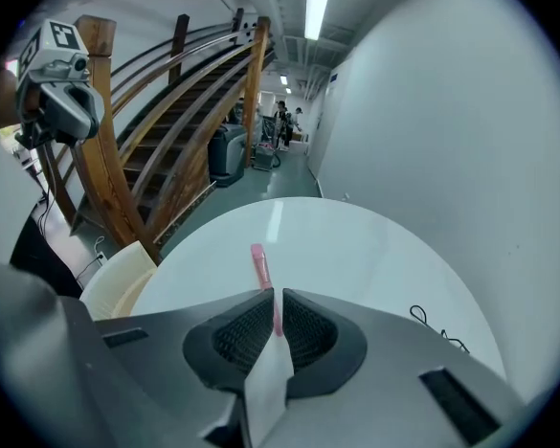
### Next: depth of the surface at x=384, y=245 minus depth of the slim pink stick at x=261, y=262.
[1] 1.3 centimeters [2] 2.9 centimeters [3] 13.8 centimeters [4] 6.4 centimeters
[4] 6.4 centimeters

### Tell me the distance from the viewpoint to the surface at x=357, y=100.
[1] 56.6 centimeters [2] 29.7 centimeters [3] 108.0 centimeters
[3] 108.0 centimeters

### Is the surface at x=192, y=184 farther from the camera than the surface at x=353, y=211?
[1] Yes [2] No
[1] Yes

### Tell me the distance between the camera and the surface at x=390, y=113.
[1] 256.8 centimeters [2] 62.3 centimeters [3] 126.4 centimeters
[2] 62.3 centimeters

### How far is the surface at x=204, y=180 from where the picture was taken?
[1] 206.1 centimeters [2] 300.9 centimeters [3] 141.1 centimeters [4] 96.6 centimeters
[3] 141.1 centimeters

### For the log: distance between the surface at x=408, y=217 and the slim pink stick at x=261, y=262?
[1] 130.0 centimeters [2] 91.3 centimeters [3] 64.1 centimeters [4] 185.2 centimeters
[3] 64.1 centimeters

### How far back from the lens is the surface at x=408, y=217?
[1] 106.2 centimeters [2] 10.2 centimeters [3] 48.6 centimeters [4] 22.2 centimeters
[3] 48.6 centimeters

